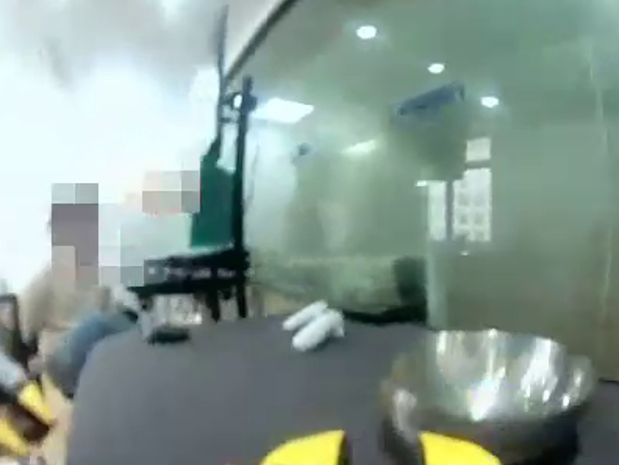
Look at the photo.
Operator: Distance of point (404, 257) from the lens, in millimeters? Answer in JSON.
Robot: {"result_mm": 796}
Operator: Distance of point (385, 219) from the lens, in millimeters? Answer in JSON.
Robot: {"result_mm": 855}
Operator: Distance of point (561, 456) from the lens, in millimeters? Answer in JSON.
Robot: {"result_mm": 179}
Operator: Distance of point (415, 80) from the lens, in millimeters? Answer in JSON.
Robot: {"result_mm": 743}
Operator: Distance of point (141, 353) from the lens, in millimeters? Answer in JSON.
Robot: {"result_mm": 544}
Operator: Distance of point (585, 63) from the lens, in millimeters? Answer in JSON.
Robot: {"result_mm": 367}
Operator: Tell me the distance between point (585, 63) and point (141, 353). Measure in millimeters. Answer in JSON.
Robot: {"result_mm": 965}
Operator: distance camera point (386, 348)
Measure in millimeters. Answer in JSON.
Robot: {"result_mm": 550}
